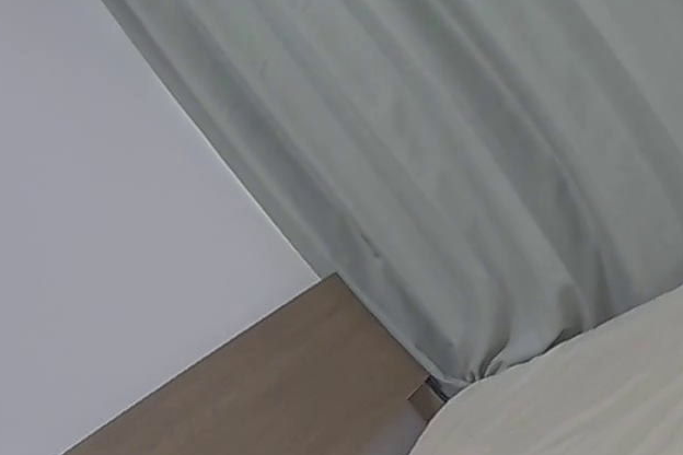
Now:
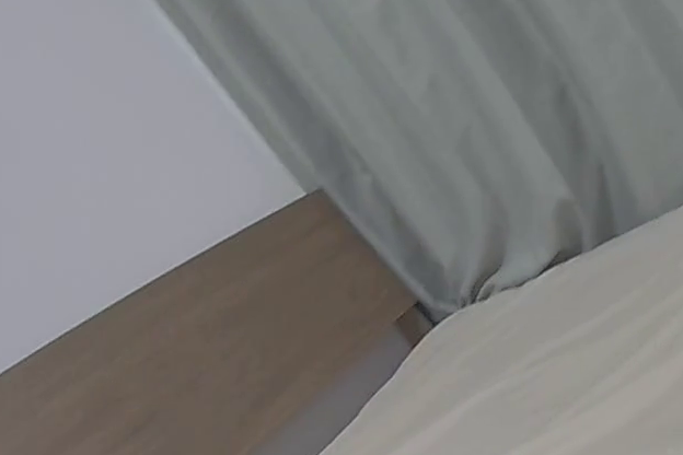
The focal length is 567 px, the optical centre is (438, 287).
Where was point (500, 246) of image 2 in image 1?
[506, 326]
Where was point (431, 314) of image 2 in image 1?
[443, 390]
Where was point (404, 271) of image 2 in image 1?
[416, 350]
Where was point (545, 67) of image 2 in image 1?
[546, 164]
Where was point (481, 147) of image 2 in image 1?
[488, 236]
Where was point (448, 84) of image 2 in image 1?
[456, 180]
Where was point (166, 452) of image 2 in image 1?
out of view
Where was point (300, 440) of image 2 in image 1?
out of view
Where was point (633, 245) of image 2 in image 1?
[631, 327]
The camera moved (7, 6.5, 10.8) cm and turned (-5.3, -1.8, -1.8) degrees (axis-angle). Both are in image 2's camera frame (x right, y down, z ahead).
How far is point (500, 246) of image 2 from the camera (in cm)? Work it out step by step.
Same point in image 1: (506, 326)
Lens distortion: small
Corrected for the turn = (506, 326) rotated by (5.3, 1.8, 1.8) degrees = (524, 276)
Disparity in y = 276 − 246 = 30 px
Pixels from centre = 276 − 287 = -11 px
Depth = (focal length × move down − pixels from centre × move ahead) ÷ disparity = (567 × 6.5 − (-11) × 10.8) ÷ 30 = (3685.5 − (-118.8)) ÷ 30 = 3804.3 ÷ 30 = 126.8 cm
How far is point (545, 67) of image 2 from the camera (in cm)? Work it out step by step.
Same point in image 1: (546, 164)
Lens distortion: too large to triangulate
Depth by eye ≈ 106.6 cm
